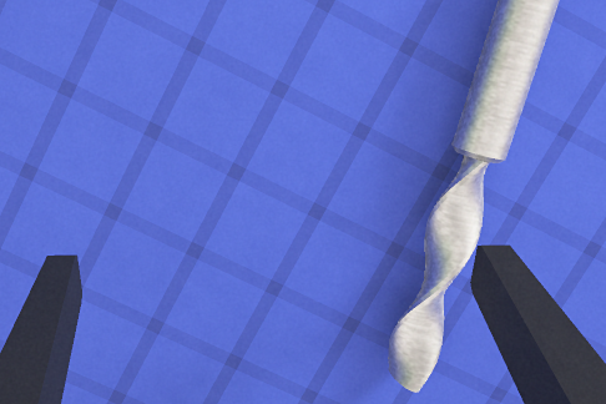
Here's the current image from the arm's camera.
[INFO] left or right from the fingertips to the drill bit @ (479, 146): right
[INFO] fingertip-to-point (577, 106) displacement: right: 3 inches, up: 1 inch, forward: 1 inch
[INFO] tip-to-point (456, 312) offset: right: 2 inches, down: 1 inch, forward: 1 inch
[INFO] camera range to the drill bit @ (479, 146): 6 inches
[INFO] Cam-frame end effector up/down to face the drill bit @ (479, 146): up
